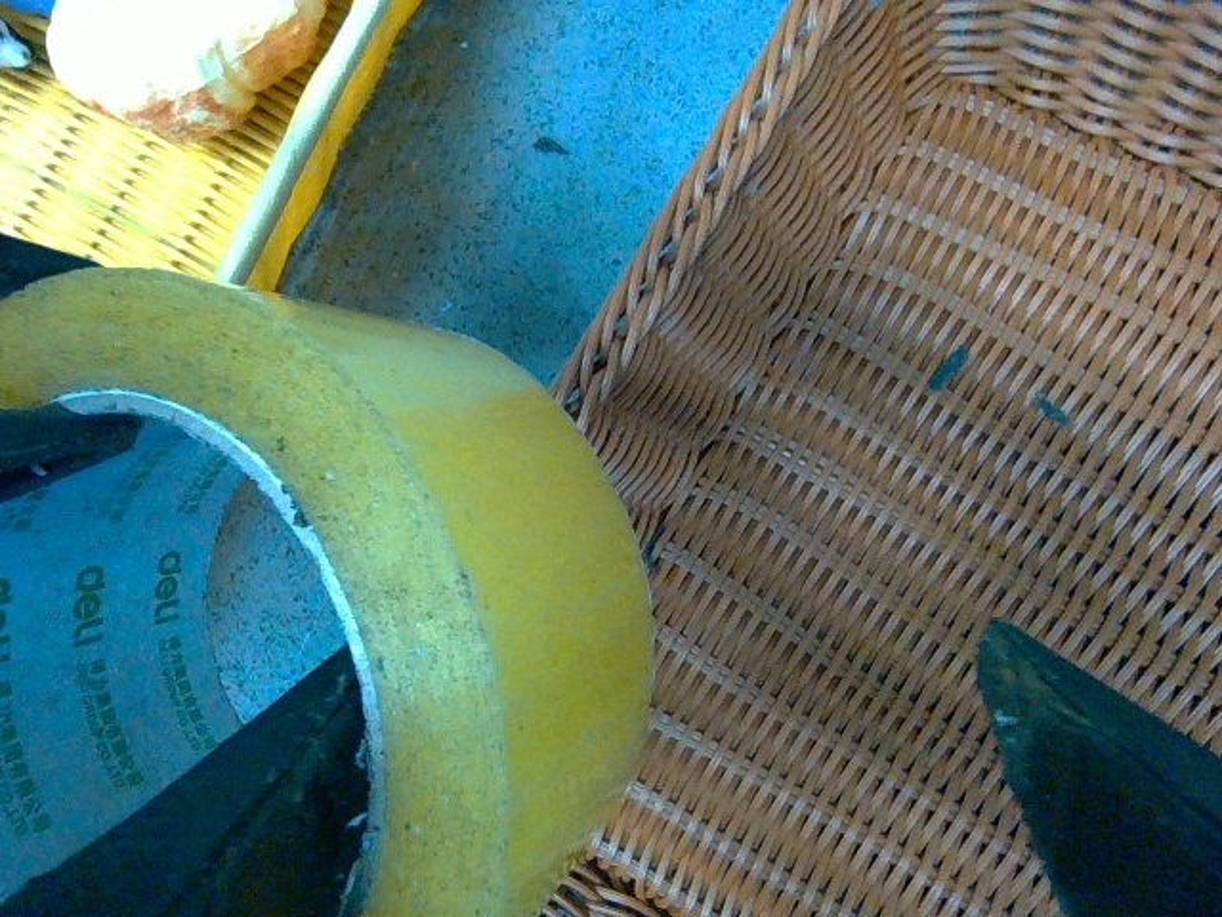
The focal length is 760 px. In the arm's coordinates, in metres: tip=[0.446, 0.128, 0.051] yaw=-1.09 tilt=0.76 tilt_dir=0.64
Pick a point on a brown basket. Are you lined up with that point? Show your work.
Brown basket: pixel (892, 381)
Going straight down, the gripper lands at: (701, 642)
Offset right in the image ≈ 0.060 m
Offset up in the image ≈ 0.079 m
Image right, in the arm's axes = (cos(yaw), sin(yaw)) = (cos(-1.09), sin(-1.09)) = (0.462, -0.887)
Image up, in the arm's axes = (-sin(yaw), cos(yaw)) = (0.887, 0.462)
Move = offset right × image right + offset up × image up = 0.060 × (0.462, -0.887) + 0.079 × (0.887, 0.462) = (0.098, -0.017) m
Target = tip + move = (0.446, 0.128) + (0.098, -0.017) = (0.544, 0.111) m
Distance to move = √(0.098² + (-0.017)²) = 0.099 m
Lined up (within 0.02 m)? 0.099 ≥ 0.02, so no
